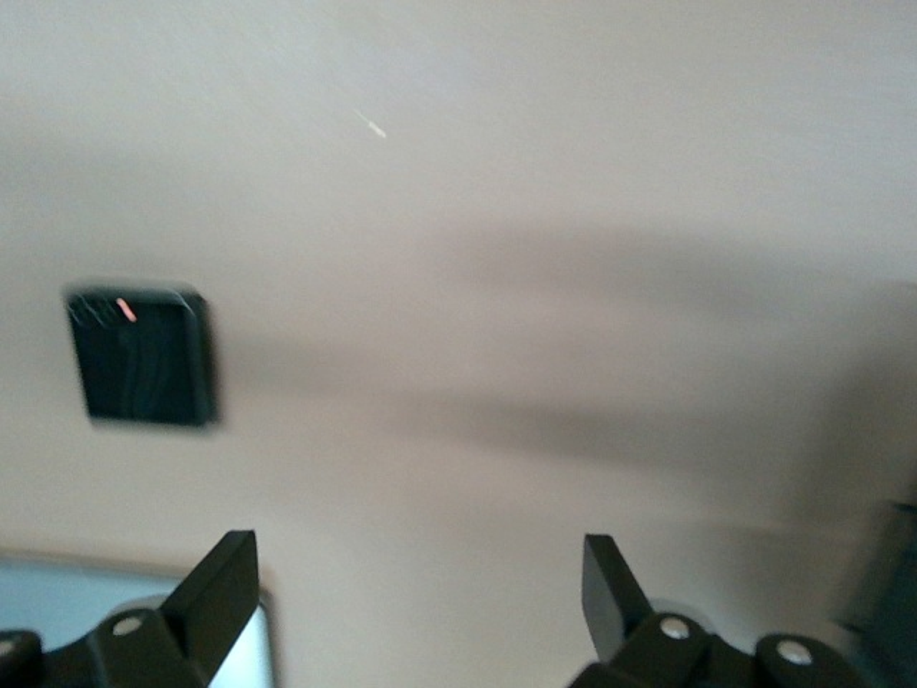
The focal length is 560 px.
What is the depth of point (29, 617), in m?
0.390
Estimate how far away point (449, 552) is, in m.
0.351
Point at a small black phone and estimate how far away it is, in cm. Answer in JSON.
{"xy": [141, 340], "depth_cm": 31.1}
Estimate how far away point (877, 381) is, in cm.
29.3
